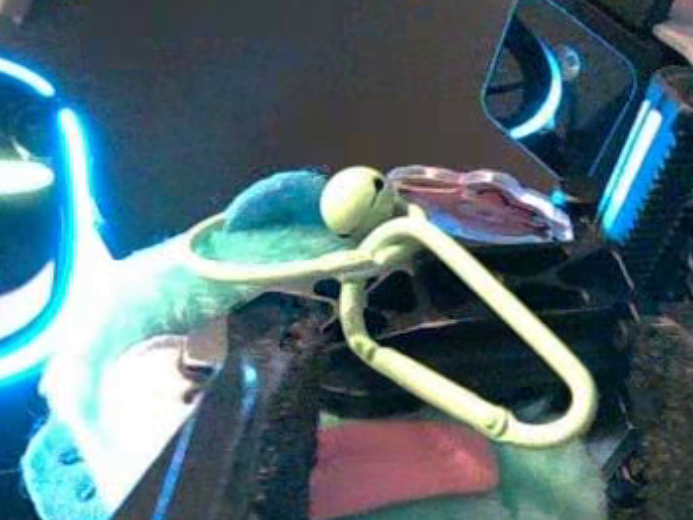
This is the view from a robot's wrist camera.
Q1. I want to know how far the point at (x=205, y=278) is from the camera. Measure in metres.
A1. 0.118 metres

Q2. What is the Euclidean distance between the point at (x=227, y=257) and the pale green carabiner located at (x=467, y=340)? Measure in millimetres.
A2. 37 millimetres

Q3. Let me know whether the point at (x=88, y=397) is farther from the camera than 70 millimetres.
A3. Yes

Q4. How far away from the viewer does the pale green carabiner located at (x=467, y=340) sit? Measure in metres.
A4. 0.115 metres

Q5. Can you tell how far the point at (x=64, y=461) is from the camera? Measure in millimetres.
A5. 119 millimetres

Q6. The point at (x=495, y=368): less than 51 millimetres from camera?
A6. No

